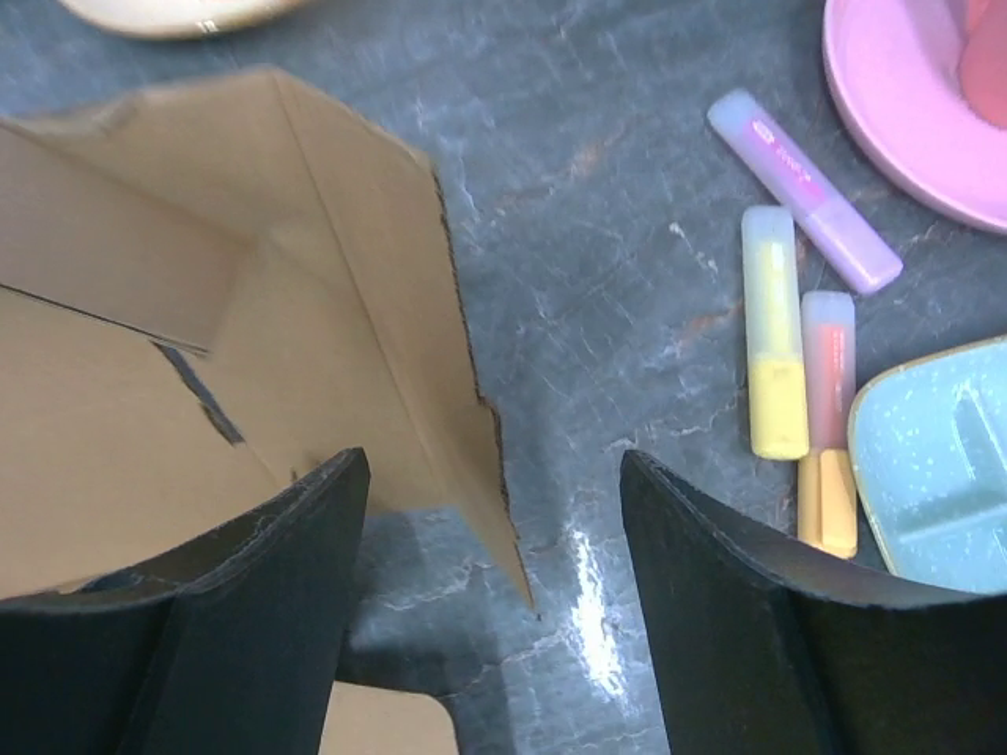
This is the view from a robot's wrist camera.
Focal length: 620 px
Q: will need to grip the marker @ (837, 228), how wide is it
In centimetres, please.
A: 2.1
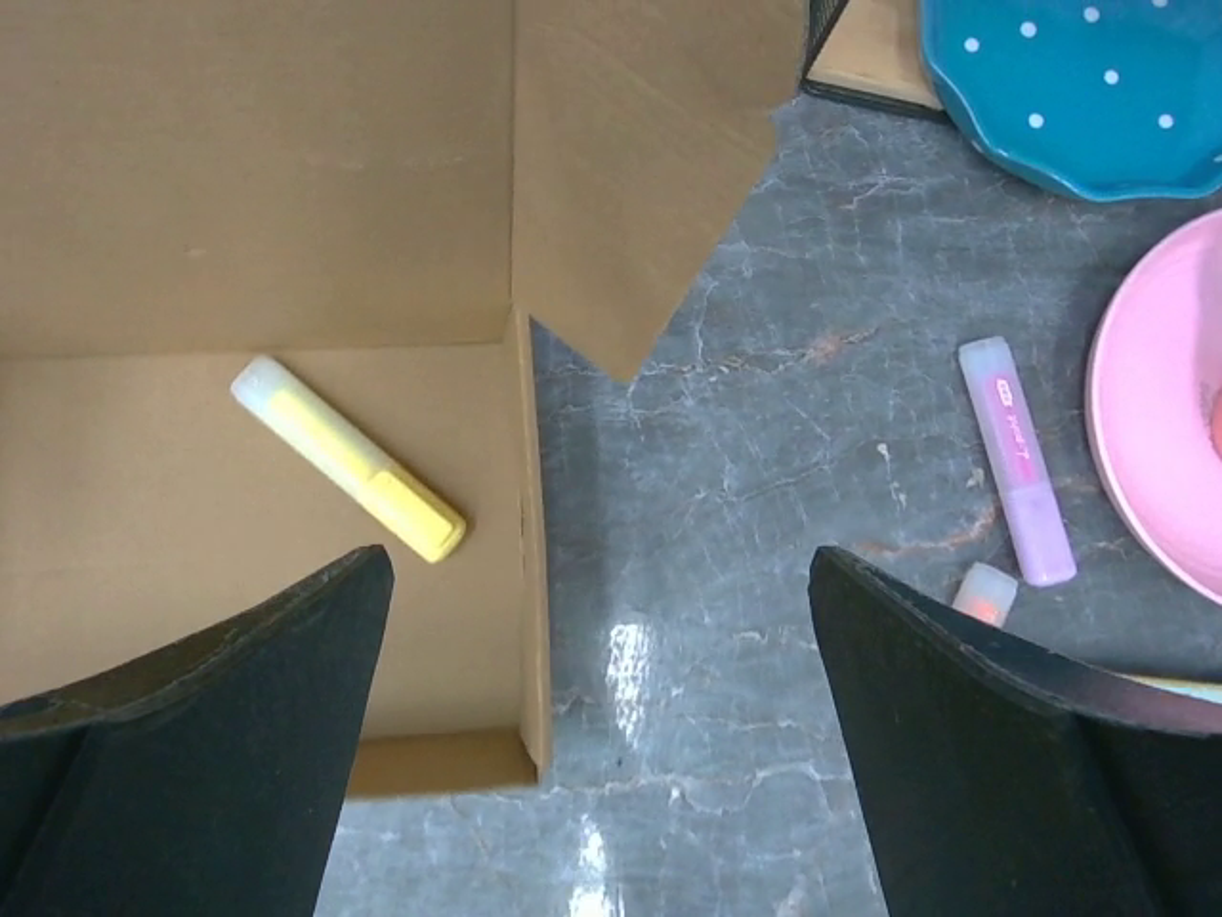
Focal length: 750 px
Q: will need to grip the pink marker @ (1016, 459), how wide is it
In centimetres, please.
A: 2.3
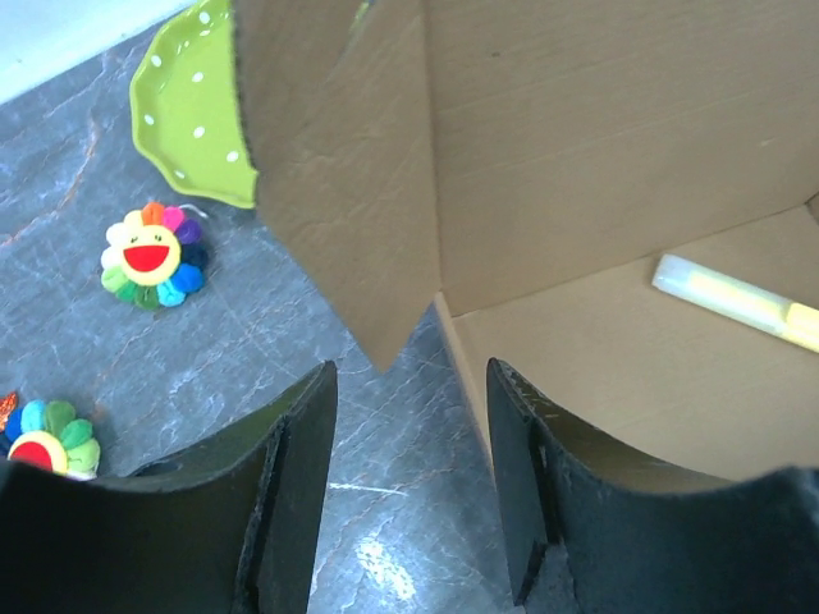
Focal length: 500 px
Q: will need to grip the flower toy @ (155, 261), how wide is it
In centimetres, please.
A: 6.3
